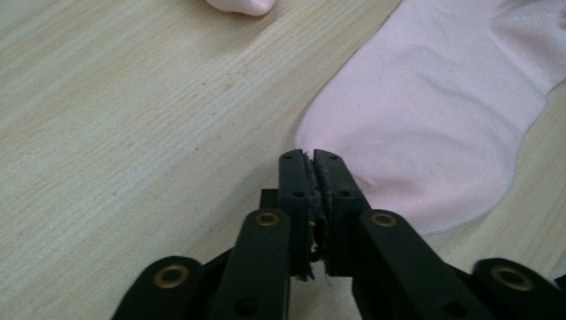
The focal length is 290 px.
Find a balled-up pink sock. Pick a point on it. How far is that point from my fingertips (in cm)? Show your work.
Where the fingertips would meet: at (309, 176), depth ≈ 11.2 cm
Balled-up pink sock: at (425, 111), depth ≈ 12.1 cm
Ahead = object depth - fingertip depth = 12.1 - 11.2 = 0.9 cm
Right of the fingertips ≈ 5.0 cm
Down from the fingertips ≈ -2.7 cm
Total distance = sqrt(ahead^2 + right^2 + down^2) = sqrt(0.9^2 + 5.0^2 + (-2.7)^2) = 5.8 cm
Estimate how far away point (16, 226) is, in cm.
9.9
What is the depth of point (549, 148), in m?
0.129
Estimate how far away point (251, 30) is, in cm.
13.2
